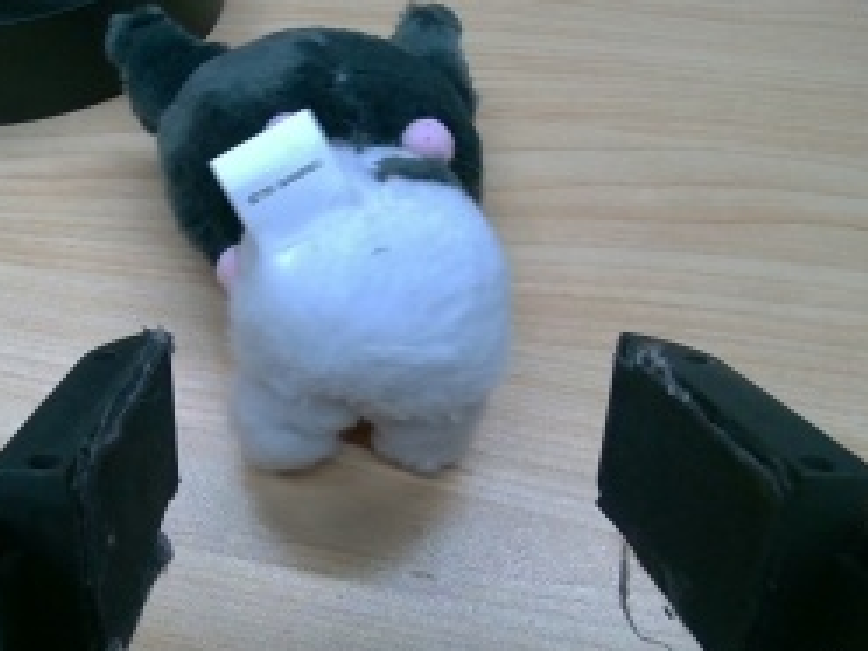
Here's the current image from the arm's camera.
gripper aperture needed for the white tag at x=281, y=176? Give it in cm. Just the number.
1.7
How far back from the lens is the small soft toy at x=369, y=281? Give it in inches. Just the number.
4.6
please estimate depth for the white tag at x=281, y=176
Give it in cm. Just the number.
11.8
